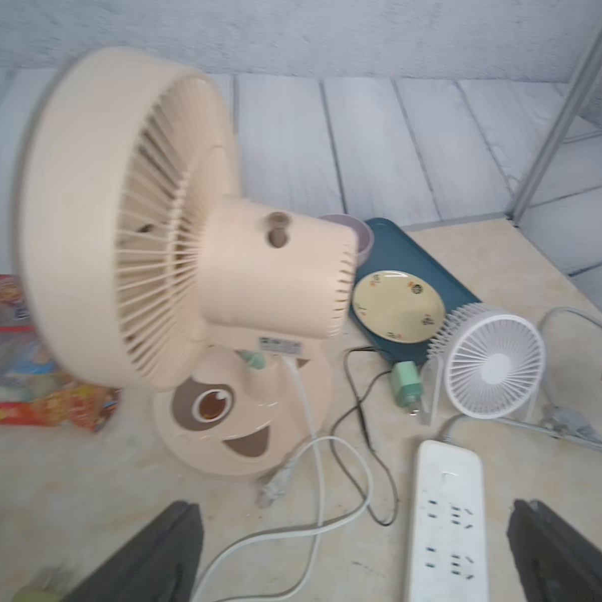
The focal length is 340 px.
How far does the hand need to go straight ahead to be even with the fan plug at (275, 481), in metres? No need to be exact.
0.18

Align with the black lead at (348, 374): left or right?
right

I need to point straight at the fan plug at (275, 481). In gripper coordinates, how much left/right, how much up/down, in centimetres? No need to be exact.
left by 7, down by 23

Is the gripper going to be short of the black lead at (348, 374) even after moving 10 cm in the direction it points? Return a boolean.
true

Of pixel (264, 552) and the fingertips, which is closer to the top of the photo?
the fingertips

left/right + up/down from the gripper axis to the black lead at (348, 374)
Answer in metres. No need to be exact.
right by 0.01, down by 0.19

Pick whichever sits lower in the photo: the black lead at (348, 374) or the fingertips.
the fingertips

